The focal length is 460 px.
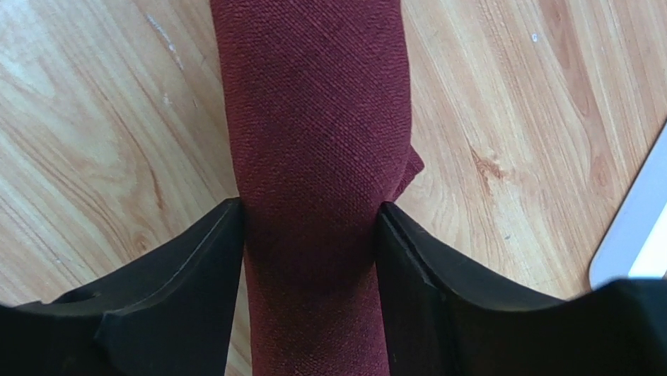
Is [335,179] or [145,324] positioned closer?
[145,324]

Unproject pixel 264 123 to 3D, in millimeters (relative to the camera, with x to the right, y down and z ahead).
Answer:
(-19, -18, 123)

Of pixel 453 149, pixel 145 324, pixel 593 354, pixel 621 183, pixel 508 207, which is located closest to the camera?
pixel 593 354

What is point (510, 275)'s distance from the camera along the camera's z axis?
0.740 feet

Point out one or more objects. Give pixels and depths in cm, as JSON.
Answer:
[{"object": "napkin", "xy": [319, 66], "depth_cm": 12.1}]

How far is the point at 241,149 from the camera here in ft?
0.425

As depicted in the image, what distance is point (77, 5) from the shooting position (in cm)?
12.2

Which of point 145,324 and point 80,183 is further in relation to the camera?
point 80,183

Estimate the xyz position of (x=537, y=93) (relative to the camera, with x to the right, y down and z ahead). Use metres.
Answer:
(0.091, -0.043, 0.206)

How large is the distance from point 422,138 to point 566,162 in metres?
0.087

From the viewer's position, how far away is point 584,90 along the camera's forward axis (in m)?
0.218

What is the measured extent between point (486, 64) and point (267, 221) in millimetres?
118

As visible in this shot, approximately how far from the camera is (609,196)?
0.244m

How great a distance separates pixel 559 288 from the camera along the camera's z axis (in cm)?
24.4

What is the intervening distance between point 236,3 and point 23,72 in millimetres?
64

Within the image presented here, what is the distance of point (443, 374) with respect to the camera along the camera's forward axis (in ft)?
0.238

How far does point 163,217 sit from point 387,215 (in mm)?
73

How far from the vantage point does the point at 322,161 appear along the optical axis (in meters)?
0.126
